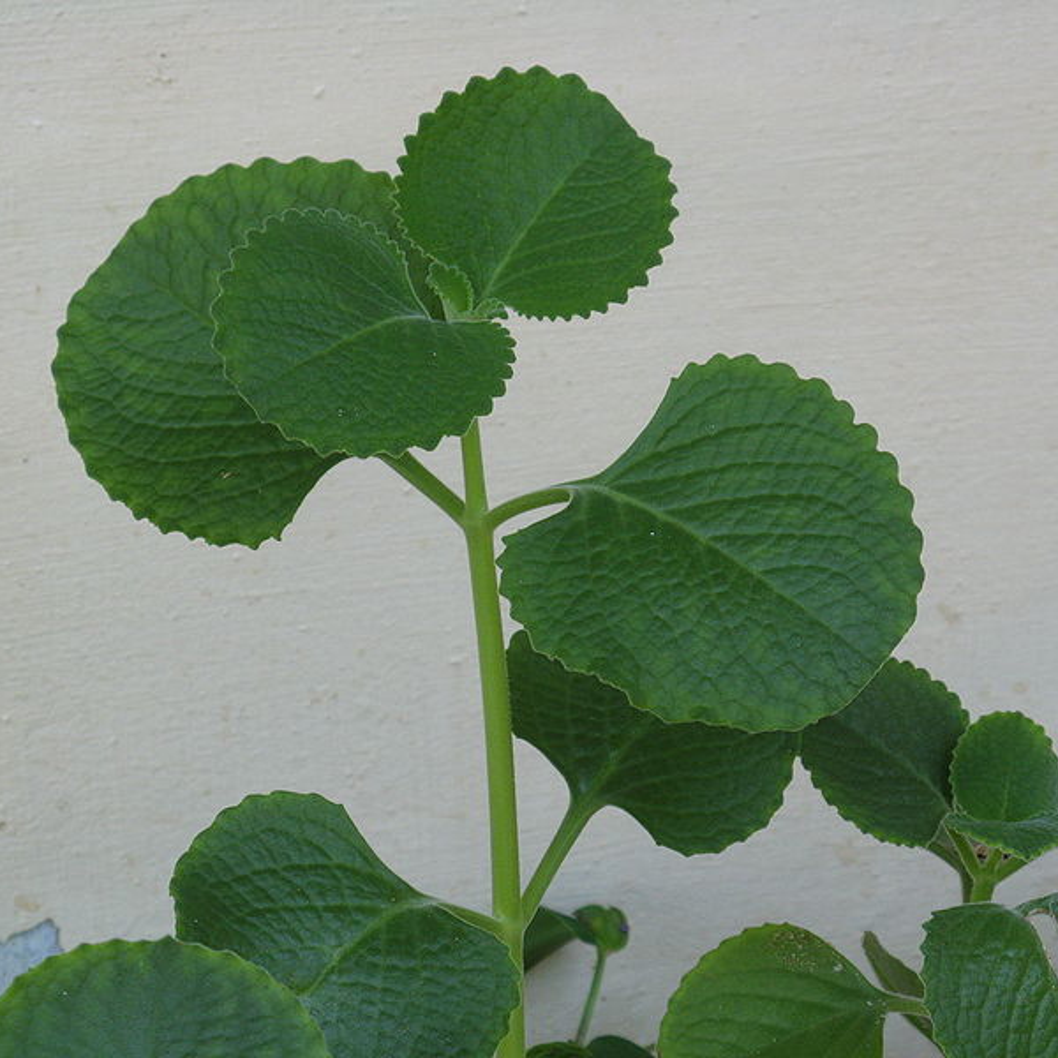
* **the green stem at (554,856) measured length (centimeters):** 2.1
* **the green stem at (554,856) span across (centimeters):** 0.3
* **the green stem at (554,856) distance from the leaf midrib at (722,554) (centimeters):** 7.4
